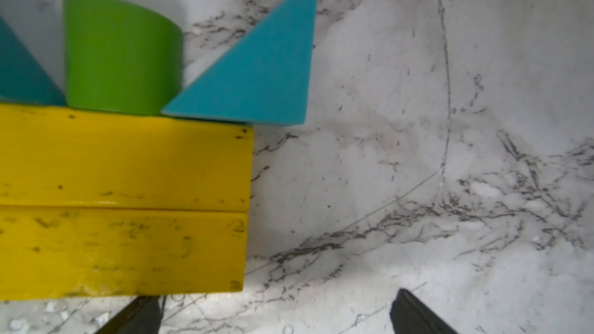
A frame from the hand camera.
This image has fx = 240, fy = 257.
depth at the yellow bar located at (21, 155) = 2.8 in
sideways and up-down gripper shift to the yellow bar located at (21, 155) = Left by 3.0 in; up by 2.3 in
